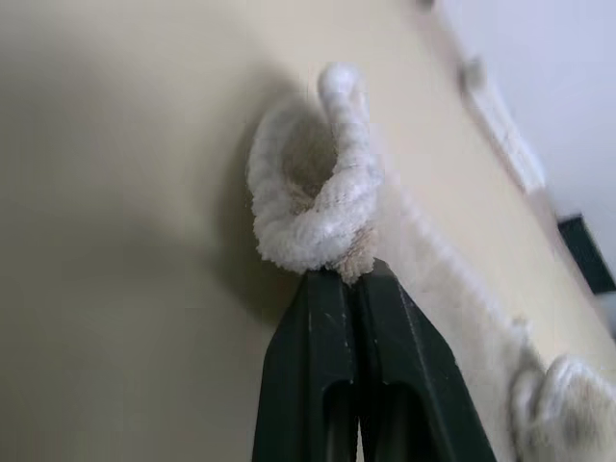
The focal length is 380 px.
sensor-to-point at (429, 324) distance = 0.068 m
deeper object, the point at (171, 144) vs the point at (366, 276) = the point at (171, 144)
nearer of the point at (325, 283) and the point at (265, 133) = the point at (325, 283)
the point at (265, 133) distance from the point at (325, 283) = 0.060 m
